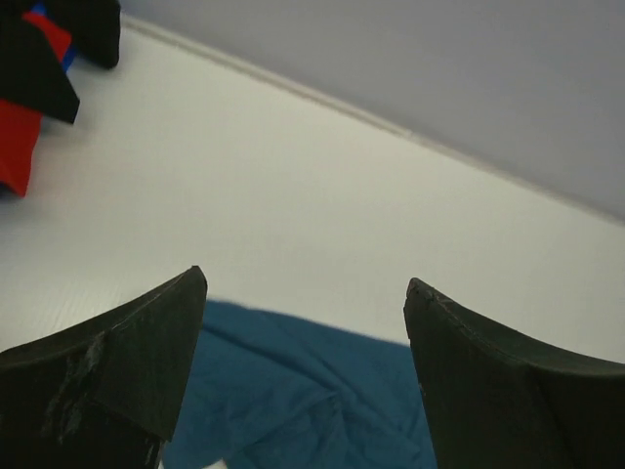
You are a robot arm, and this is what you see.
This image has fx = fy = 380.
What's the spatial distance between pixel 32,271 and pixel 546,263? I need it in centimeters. Roughly 64.6 cm.
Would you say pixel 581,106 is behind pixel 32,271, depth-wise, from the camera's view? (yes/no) Yes.
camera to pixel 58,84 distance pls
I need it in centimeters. Roughly 34.0 cm.
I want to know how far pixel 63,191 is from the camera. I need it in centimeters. Roughly 37.5 cm.
